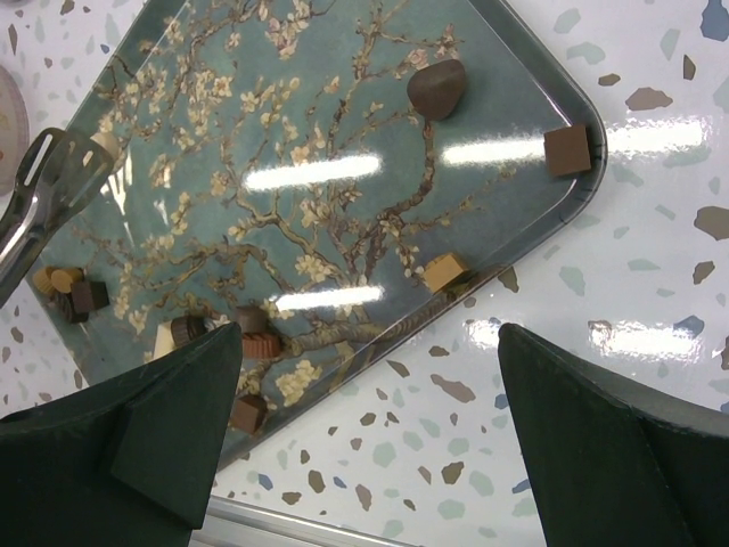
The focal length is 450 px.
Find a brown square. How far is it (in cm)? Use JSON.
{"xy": [565, 145], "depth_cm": 23.1}
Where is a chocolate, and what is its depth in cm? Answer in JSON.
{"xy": [436, 88], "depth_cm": 24.3}
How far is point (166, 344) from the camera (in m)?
0.35
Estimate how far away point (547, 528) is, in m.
0.11
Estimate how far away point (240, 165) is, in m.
0.33
